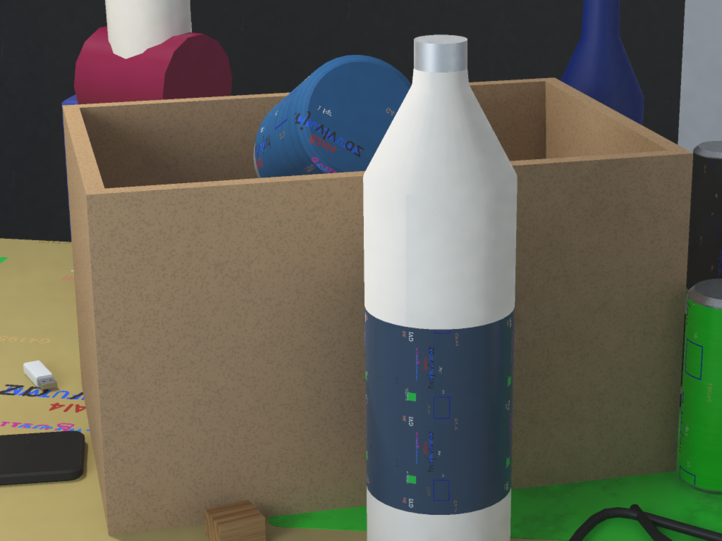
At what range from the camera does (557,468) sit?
1.064 m

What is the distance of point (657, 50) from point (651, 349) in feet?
11.806

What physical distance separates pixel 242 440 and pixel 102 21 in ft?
8.941

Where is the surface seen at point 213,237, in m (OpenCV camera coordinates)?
(-0.088, -0.020, 0.962)

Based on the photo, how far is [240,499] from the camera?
1018mm

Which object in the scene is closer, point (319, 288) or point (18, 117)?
point (319, 288)

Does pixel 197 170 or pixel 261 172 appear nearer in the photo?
pixel 261 172

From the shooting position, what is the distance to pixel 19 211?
11.837 feet

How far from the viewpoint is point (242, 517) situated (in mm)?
987

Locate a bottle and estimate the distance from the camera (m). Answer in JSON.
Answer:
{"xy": [439, 313], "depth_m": 0.899}

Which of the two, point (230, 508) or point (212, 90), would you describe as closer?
point (230, 508)

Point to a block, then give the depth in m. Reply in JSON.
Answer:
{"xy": [235, 523], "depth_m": 0.980}

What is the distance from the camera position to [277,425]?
1.008m

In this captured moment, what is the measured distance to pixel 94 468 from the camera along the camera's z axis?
1.099 metres

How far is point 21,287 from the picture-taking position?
1479mm

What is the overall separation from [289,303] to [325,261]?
0.034 m

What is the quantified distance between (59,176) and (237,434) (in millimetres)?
2722

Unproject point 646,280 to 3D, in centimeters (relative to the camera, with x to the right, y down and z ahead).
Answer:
(18.4, 0.6, 103.7)

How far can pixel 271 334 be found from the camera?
0.989 m
